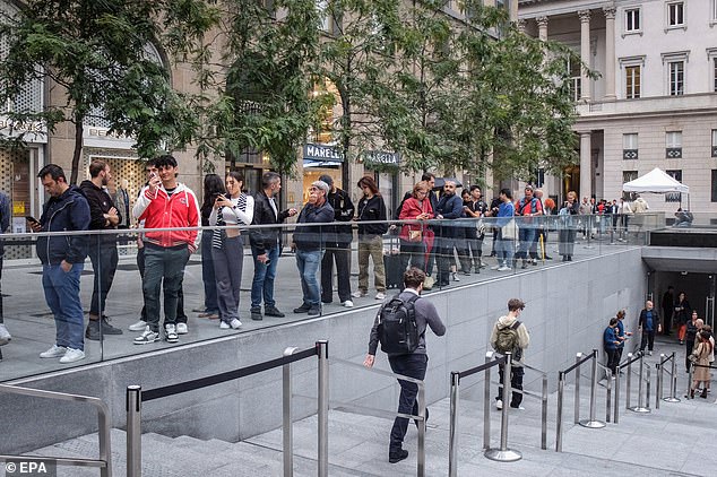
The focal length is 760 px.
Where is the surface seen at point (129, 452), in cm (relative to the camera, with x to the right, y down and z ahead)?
(-122, 114, 405)

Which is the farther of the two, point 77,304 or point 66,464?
point 77,304

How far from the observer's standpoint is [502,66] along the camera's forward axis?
21.6 metres

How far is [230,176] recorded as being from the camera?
9.54m

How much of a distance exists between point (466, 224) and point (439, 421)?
438 cm

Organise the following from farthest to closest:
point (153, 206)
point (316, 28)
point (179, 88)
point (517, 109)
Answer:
point (517, 109) > point (179, 88) > point (316, 28) > point (153, 206)

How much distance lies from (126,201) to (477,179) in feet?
30.8

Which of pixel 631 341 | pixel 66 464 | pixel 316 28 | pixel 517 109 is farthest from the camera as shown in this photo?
pixel 631 341

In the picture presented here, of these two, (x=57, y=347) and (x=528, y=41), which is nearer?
(x=57, y=347)

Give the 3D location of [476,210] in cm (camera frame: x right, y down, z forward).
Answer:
(293, -69, 1894)

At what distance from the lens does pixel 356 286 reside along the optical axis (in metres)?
11.1

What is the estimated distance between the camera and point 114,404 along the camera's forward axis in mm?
7184

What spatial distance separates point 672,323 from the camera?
32812 millimetres

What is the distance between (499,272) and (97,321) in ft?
33.4

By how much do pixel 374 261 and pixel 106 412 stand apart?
780 centimetres

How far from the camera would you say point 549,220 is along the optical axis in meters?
19.1

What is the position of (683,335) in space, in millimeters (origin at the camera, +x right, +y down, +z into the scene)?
(12832, 3816, 30156)

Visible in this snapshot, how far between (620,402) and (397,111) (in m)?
8.12

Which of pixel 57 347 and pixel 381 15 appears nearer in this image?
pixel 57 347

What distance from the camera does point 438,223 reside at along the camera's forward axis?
13.1 meters

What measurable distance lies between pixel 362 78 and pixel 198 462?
14.1 m

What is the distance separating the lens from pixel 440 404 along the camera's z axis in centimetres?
1278

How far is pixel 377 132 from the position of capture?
17609 mm
